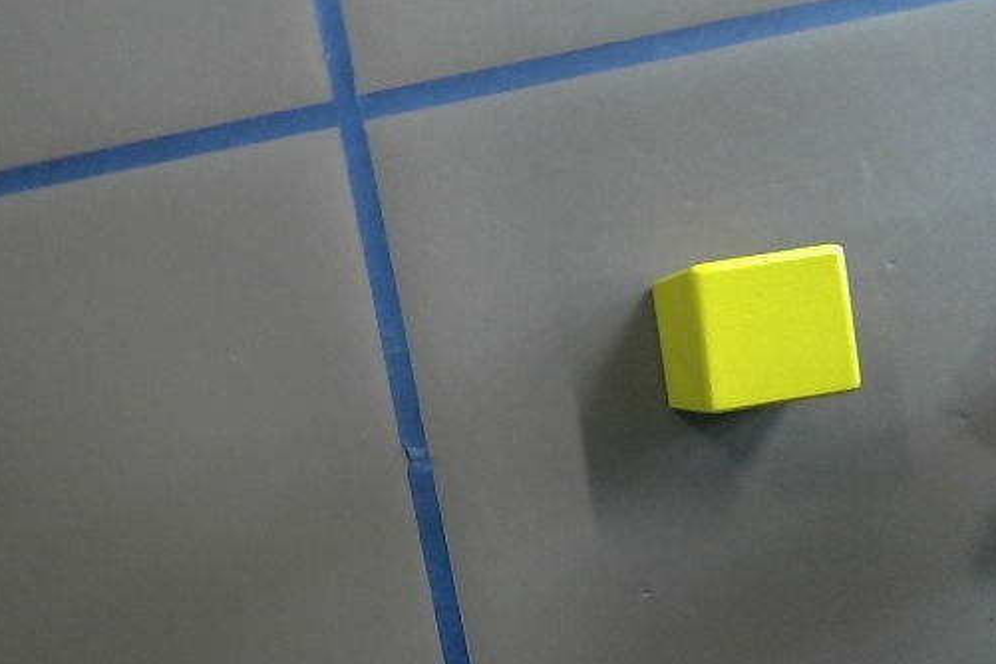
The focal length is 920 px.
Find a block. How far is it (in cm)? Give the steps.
Location: (756, 329)
Edges: (660, 345), (852, 316)
Span in the image = sqrt((852 - 660)**2 + (345 - 316)**2) = 194 px
True span ~ 6.6 cm
Distance from the camera = focal length * true span / span in the image = 920 * 6.6 / 194 = 31.3 cm
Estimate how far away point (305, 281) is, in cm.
35.6
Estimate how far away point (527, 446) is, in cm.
36.0
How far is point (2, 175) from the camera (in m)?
0.353
